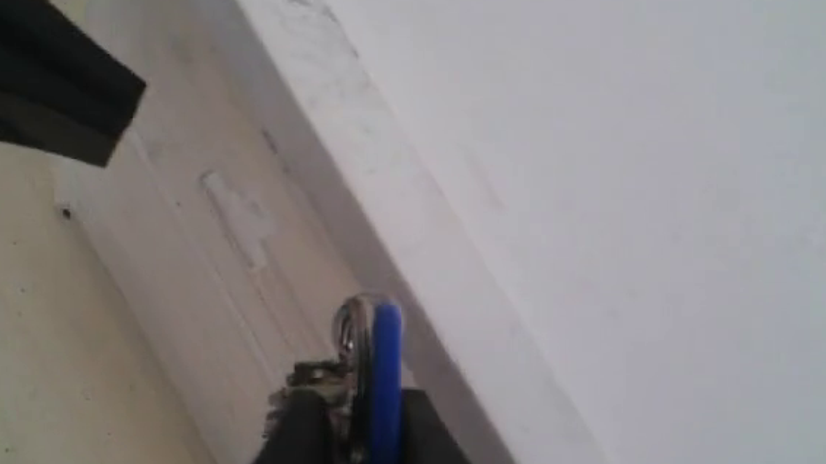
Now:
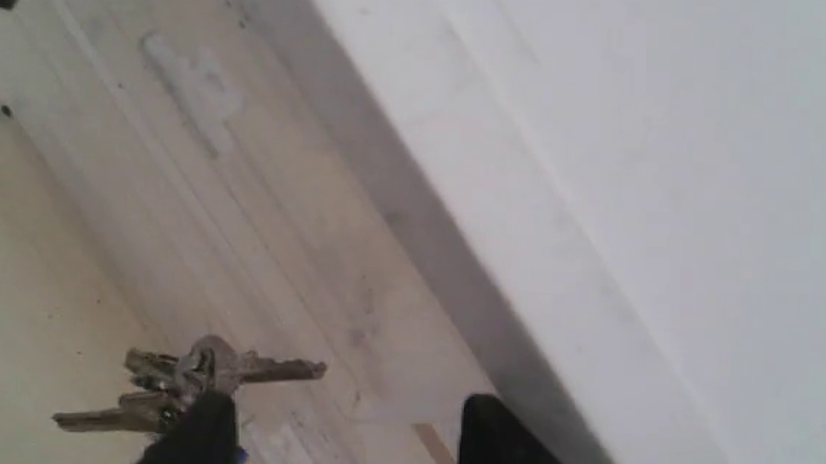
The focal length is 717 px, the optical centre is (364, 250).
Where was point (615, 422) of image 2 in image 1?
out of view
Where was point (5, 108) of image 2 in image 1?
[66, 211]
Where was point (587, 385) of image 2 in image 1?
[529, 455]
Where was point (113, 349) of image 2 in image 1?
[141, 430]
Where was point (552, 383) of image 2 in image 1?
[502, 452]
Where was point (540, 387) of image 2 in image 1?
[494, 455]
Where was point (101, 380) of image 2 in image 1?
[128, 458]
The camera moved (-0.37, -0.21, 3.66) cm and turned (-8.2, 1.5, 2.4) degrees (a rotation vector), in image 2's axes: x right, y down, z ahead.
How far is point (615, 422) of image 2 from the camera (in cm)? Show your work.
In image 1: out of view, so can't triangulate
Estimated depth ≈ 10.8 cm
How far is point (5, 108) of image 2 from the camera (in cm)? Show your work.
In image 1: (66, 211)
Lens distortion: small
Without the rotation = (66, 211) rotated by (8.2, -1.5, -2.4) degrees = (35, 119)
Parallax in x = 35 - 5 = 30 px
Pixels from centre = 35 - 364 = -329 px
Depth = (focal length * move right - pixels from centre * move ahead) / parallax = (717 * (-0.37) - (-329) * 3.66) / 30 = (-265.29 - (-1204.14)) / 30 = 938.85 / 30 = 31.3 cm
